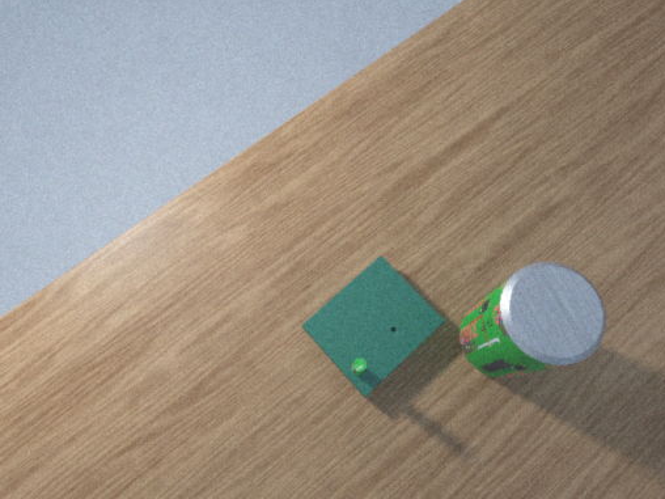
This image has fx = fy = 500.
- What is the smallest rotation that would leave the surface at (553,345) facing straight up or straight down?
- 0°
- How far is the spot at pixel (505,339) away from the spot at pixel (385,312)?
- 12 cm
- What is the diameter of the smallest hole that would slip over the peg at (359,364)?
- 1 cm
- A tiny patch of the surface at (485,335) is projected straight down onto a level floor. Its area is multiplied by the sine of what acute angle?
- 0°
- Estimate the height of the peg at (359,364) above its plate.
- 4 cm
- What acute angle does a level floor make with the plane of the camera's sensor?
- 18°
